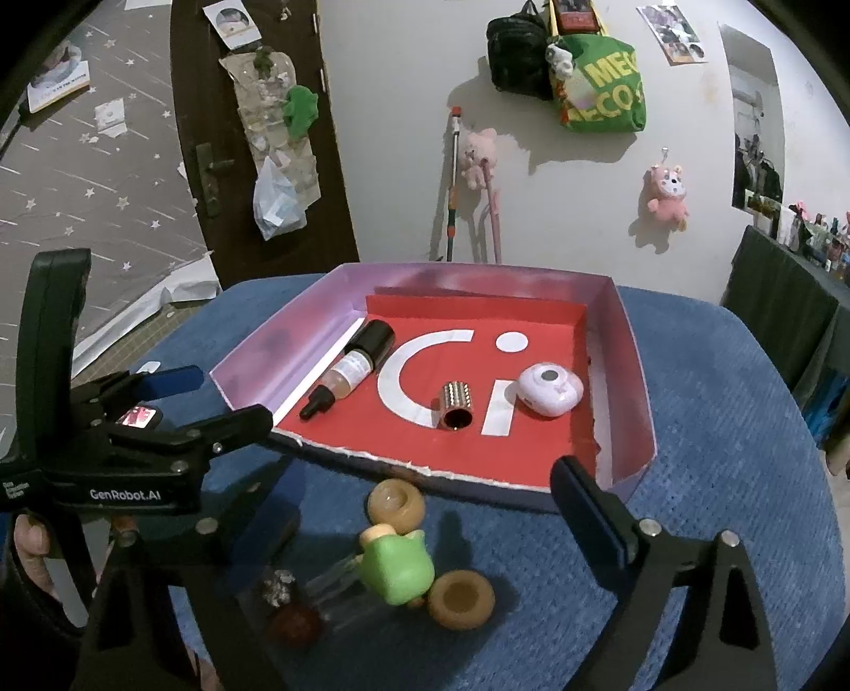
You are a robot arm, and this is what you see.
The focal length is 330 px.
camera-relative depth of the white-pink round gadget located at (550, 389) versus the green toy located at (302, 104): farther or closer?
closer
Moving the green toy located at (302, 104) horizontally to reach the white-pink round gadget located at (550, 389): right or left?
right
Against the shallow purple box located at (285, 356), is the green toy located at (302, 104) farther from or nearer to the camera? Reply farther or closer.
farther
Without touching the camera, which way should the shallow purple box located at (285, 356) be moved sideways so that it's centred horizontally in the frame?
right
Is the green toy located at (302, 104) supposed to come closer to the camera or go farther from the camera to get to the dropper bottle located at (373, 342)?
closer
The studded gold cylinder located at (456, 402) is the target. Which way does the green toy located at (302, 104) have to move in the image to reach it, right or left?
right
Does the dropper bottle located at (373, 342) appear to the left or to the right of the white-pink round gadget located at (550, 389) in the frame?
left
